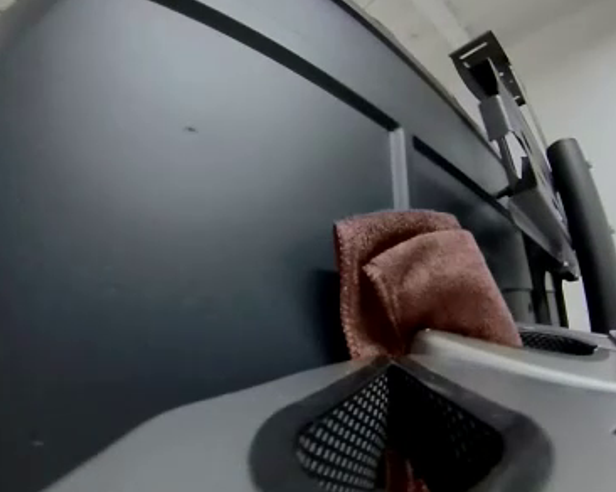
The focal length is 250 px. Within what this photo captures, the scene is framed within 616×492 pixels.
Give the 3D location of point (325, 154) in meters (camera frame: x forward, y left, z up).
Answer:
(0.139, -0.009, 0.052)

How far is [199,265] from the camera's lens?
0.315 ft

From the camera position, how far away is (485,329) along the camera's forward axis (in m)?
0.098

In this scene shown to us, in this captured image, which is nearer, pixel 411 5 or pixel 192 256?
pixel 192 256

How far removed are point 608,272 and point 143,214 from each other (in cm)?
36.3

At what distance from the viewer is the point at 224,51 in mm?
116

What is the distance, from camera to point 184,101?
0.103 m

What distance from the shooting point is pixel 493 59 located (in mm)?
361

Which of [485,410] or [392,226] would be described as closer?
[485,410]

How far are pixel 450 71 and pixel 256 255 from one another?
6.389 feet

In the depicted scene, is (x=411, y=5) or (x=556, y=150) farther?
(x=411, y=5)

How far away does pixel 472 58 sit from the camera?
1.243 feet

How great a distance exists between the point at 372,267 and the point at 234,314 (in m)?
0.059

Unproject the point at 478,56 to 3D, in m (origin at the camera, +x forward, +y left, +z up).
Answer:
(0.370, -0.334, 0.406)

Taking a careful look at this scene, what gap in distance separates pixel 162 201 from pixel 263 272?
48 mm

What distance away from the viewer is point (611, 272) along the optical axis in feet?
0.460

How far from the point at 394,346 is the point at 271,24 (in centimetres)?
19.8

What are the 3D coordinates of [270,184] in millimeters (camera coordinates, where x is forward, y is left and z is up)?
(118, 18, 28)

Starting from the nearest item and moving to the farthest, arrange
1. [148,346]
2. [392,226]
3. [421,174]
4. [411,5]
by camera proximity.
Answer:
[148,346]
[392,226]
[421,174]
[411,5]

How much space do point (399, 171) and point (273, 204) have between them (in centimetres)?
10.3

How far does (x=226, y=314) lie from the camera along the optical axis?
97mm

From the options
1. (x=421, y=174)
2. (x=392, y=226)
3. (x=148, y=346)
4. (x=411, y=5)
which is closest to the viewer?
(x=148, y=346)

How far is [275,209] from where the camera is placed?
116mm
